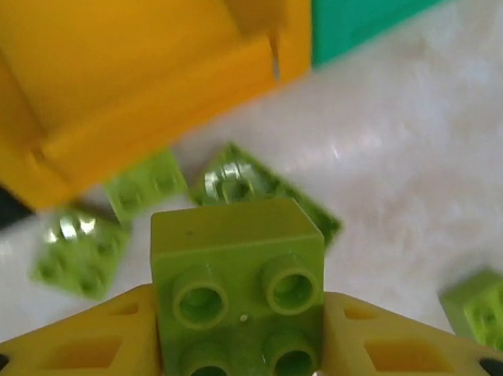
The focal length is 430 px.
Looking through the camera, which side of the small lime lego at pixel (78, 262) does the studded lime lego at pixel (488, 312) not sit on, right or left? left
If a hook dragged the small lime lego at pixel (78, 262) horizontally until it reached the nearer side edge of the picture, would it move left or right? left
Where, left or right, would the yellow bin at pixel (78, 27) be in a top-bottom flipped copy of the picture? left
